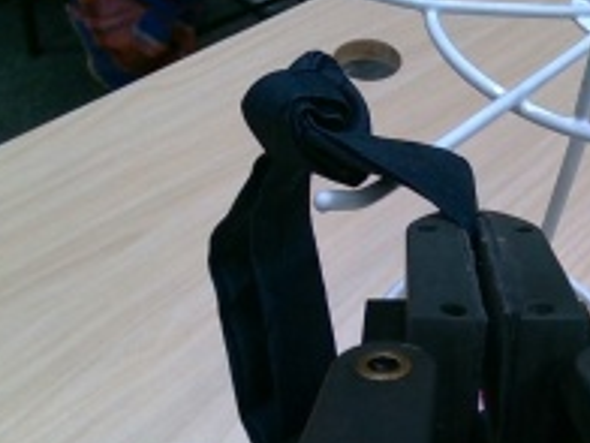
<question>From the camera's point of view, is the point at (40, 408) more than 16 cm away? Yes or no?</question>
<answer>Yes</answer>
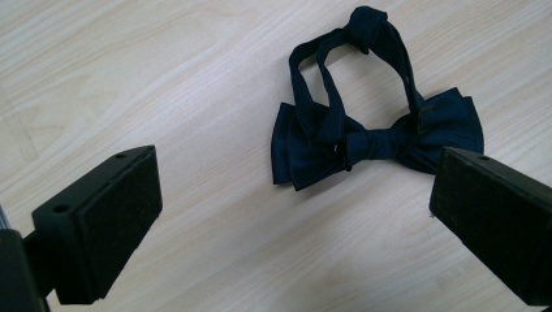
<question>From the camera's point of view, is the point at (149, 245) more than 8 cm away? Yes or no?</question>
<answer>Yes</answer>
